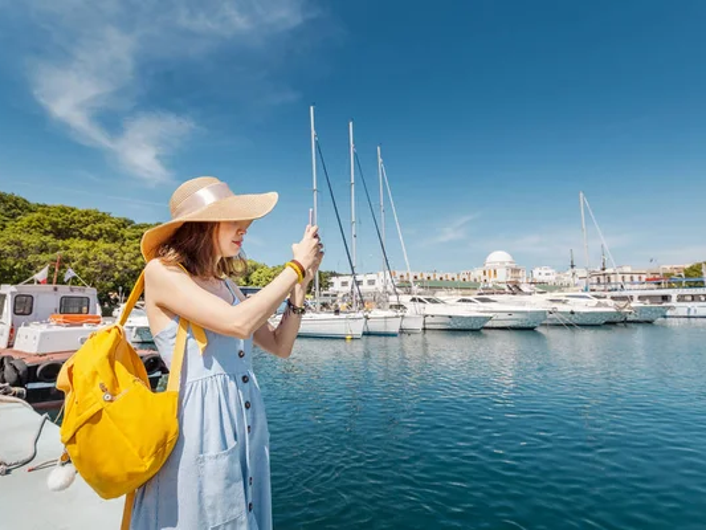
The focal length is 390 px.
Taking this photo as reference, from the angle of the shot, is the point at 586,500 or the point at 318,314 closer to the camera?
the point at 586,500

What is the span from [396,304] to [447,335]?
765 cm

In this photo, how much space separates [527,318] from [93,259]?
1451 inches

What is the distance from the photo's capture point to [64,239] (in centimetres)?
4007

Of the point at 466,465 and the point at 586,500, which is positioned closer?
the point at 586,500

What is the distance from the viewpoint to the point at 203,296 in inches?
55.8

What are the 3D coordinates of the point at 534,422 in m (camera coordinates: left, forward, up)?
(-4.08, 8.57, -3.53)

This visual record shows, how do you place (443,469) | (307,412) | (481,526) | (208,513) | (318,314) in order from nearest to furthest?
(208,513)
(481,526)
(443,469)
(307,412)
(318,314)

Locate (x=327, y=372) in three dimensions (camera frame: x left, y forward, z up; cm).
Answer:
(96, 1498, -419)

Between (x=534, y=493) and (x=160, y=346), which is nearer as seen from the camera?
(x=160, y=346)

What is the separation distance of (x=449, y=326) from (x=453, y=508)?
1035 inches

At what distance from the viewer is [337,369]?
15.8 meters

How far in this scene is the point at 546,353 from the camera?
19521 mm

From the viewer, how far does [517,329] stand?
3252 cm

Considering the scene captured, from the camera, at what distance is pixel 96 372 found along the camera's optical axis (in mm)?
1318

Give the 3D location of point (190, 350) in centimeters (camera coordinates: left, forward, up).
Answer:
(62, 150, -33)

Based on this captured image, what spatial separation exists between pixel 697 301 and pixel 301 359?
55334 mm

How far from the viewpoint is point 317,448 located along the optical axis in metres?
7.35

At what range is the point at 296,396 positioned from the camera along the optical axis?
452 inches

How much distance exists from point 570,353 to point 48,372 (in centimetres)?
2086

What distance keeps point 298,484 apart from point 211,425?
5.22 metres

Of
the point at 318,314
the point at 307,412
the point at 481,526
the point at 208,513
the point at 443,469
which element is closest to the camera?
the point at 208,513

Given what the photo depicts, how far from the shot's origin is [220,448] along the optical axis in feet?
4.75
